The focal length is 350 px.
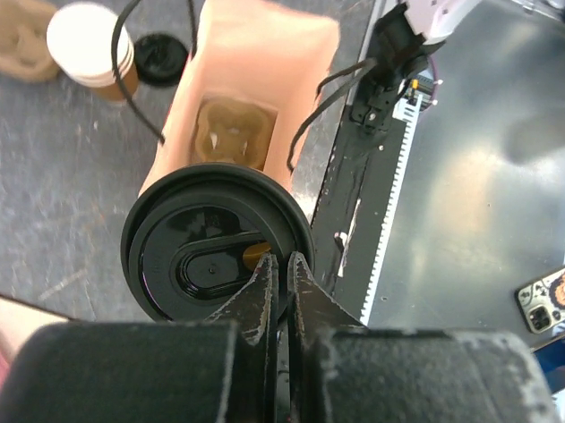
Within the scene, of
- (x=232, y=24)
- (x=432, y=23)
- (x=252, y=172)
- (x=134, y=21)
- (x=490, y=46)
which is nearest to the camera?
(x=252, y=172)

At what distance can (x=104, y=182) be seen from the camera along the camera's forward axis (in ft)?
1.673

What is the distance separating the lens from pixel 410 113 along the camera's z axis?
60.5 cm

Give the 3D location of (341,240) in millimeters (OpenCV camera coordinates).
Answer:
(94, 46, 556)

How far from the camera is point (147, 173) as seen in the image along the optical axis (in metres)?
0.521

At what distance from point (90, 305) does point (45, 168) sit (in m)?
0.205

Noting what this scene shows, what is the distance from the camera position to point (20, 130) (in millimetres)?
499

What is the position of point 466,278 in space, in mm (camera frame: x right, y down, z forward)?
(312, 114, 588)

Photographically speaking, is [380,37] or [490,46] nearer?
[380,37]

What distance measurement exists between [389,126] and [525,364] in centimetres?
60.3

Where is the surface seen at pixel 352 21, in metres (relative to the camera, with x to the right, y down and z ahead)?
(0.122, -0.334, 0.610)

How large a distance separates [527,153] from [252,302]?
0.731 m

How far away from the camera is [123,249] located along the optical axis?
0.153 m

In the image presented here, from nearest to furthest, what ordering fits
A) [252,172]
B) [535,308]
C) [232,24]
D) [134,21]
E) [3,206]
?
[252,172]
[232,24]
[3,206]
[134,21]
[535,308]

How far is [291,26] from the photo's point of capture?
31.3cm

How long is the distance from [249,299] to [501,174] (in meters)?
0.675

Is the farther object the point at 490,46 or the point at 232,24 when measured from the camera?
the point at 490,46

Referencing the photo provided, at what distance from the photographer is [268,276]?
0.362 ft

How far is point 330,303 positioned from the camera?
8.9cm

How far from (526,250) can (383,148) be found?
0.322 meters

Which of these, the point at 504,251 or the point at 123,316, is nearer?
the point at 123,316

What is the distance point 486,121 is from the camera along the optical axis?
63.1 centimetres

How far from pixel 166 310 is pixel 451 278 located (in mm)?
550
